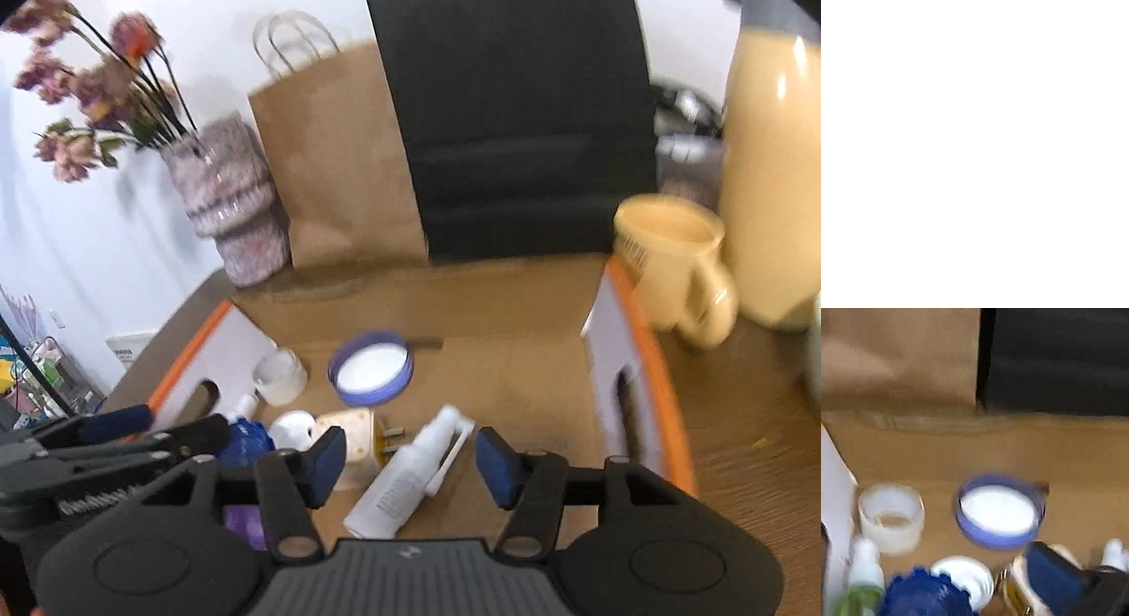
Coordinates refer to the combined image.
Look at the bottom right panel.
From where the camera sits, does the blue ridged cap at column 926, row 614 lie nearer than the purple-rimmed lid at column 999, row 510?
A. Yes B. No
A.

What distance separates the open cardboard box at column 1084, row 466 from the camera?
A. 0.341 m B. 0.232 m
A.

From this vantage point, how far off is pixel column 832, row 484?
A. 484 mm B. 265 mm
B.

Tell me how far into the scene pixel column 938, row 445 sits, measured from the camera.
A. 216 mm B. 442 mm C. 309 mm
C.

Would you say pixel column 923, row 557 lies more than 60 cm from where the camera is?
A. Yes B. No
B.

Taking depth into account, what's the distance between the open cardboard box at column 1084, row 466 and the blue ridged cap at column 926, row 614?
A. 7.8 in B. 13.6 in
A.

